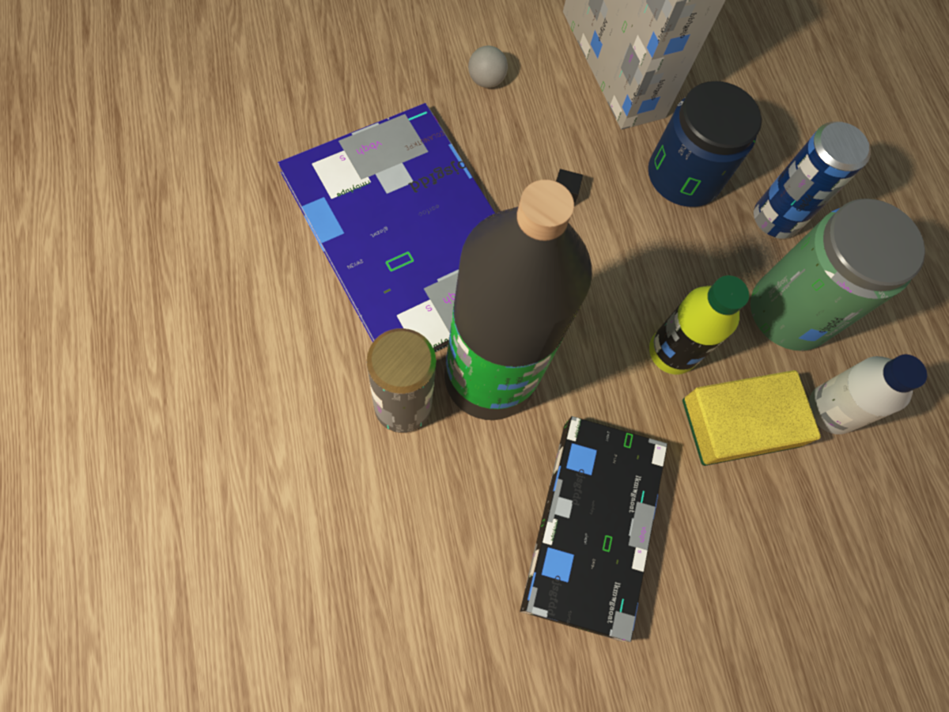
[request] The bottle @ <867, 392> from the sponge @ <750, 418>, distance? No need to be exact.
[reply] 10 centimetres
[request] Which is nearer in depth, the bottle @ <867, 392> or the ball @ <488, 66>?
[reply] the bottle
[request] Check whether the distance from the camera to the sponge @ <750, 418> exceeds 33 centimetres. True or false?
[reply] true
